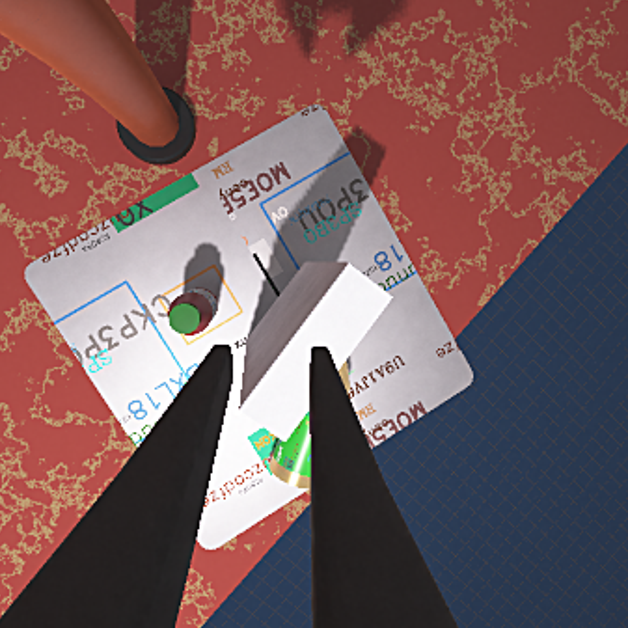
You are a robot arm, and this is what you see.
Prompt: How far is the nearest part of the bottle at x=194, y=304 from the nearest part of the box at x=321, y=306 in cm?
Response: ~5.0 cm

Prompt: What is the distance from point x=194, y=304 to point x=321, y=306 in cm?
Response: ~18.8 cm

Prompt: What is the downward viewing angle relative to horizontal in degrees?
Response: ~79°

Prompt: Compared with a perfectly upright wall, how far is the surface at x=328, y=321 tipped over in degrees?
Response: ~90°

